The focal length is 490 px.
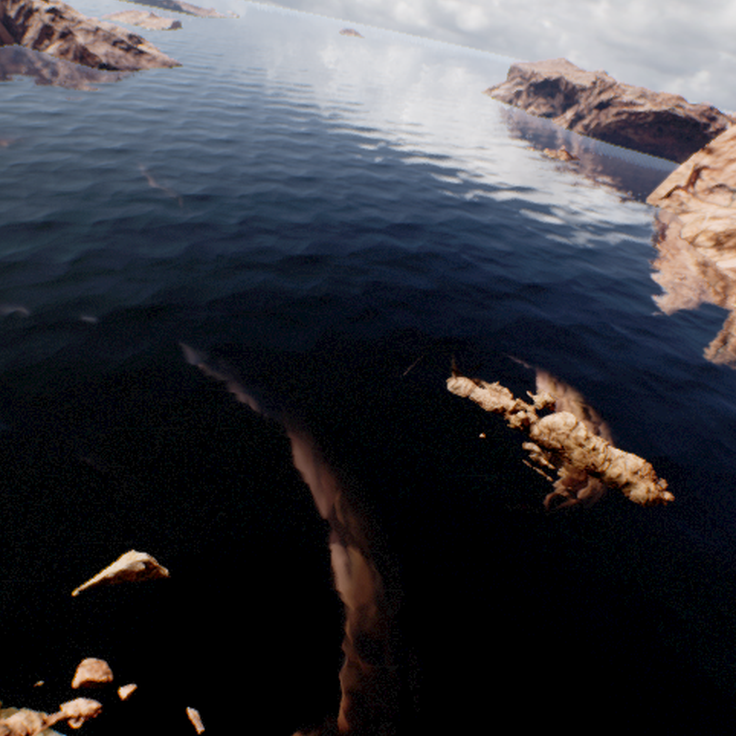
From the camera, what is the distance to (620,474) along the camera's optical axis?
116 ft

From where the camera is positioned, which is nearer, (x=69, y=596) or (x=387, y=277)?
(x=69, y=596)

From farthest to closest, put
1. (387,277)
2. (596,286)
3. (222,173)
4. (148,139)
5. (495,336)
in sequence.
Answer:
(148,139)
(222,173)
(596,286)
(387,277)
(495,336)

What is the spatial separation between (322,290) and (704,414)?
123 feet

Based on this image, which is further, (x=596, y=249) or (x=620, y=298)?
(x=596, y=249)

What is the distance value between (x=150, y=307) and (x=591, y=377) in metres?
40.8

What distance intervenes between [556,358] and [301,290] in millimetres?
26014

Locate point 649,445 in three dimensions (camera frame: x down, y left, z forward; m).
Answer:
(6.27, -22.57, 40.44)

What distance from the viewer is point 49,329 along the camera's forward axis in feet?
122

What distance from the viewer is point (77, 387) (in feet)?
108

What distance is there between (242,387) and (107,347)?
11121mm

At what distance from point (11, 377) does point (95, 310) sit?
31.8 ft

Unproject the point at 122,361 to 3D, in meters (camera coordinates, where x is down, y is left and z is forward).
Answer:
(-0.50, 18.60, 36.04)

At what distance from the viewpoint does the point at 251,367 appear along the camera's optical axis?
3846cm

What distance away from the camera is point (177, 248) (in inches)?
2038

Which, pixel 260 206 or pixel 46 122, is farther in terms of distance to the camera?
pixel 46 122

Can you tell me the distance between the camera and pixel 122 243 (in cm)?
5028

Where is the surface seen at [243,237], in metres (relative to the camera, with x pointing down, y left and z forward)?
(-15.17, 14.65, 56.79)

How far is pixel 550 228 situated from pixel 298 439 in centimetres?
6389

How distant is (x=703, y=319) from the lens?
62652 millimetres

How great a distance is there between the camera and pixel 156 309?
42.1 metres

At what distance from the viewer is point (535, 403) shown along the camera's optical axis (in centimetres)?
4181

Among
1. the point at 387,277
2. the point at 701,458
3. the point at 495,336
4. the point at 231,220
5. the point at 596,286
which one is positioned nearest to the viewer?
the point at 701,458
